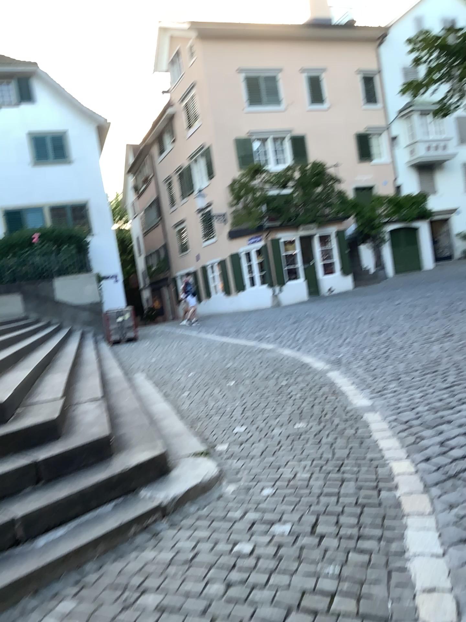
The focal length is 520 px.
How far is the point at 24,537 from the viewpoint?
264 centimetres

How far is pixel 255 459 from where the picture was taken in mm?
3674

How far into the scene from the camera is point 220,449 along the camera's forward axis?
3.95 meters

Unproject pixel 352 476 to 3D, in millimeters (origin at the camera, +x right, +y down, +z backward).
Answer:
(735, 1052, -3180)

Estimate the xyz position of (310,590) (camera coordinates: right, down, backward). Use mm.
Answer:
(318, 1153, -2094)

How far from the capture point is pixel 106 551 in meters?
2.60

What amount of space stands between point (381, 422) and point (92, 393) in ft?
8.48

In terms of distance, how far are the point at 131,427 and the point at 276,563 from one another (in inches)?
84.5

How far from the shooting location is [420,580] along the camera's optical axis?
2.08m

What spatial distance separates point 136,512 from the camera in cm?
283

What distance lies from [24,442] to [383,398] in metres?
3.04

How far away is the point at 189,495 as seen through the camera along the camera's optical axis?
3113mm

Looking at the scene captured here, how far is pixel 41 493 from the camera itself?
9.48ft

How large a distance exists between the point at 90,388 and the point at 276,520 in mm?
2782

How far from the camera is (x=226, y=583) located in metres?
2.21

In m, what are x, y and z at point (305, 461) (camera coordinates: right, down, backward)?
(0.50, 1.06, -3.50)
